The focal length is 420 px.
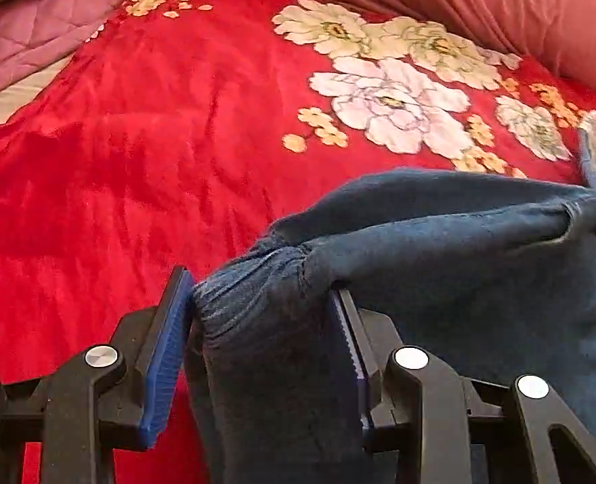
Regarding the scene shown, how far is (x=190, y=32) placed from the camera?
386 millimetres

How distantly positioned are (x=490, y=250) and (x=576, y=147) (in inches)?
15.51

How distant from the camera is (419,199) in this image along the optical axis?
0.152m

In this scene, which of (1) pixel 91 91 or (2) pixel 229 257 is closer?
(2) pixel 229 257

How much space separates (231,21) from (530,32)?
44.4cm

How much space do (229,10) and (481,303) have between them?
1.446 feet

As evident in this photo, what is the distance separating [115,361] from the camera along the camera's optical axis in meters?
0.075

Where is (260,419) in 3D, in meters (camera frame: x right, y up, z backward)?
(-0.010, -0.053, -0.117)

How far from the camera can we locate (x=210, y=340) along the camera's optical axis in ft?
0.381

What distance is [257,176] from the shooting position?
264mm

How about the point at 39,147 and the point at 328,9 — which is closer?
the point at 39,147

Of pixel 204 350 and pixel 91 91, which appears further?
pixel 91 91

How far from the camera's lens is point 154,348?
0.274ft

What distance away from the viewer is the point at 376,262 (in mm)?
118

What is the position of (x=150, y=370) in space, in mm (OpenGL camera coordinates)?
(-29, -26, -77)

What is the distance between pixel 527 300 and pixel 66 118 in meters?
0.296

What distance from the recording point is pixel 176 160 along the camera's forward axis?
256 mm
